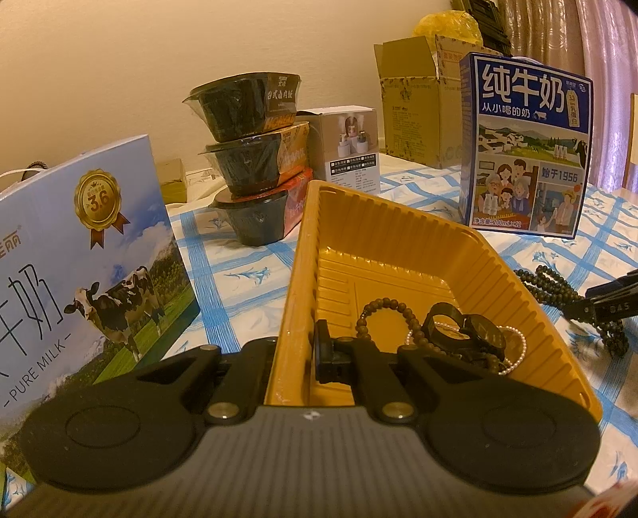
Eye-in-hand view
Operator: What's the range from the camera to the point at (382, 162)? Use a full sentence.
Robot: The point at (382, 162) lies at roughly 34.5 inches from the camera.
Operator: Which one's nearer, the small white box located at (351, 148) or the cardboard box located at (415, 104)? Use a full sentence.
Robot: In the depth comparison of the small white box located at (351, 148) and the cardboard box located at (415, 104), the closer one is the small white box.
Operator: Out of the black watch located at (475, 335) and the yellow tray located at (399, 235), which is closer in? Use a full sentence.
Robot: Out of the black watch located at (475, 335) and the yellow tray located at (399, 235), closest to the camera is the black watch.
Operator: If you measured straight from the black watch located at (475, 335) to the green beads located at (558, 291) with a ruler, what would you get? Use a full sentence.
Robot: The segment joining the black watch located at (475, 335) and the green beads located at (558, 291) has a length of 7.1 inches.
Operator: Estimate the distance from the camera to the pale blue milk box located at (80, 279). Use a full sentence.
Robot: From the lens, the pale blue milk box located at (80, 279) is about 6.8 inches away.
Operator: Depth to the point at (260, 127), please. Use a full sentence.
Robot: The point at (260, 127) is at a depth of 15.2 inches.
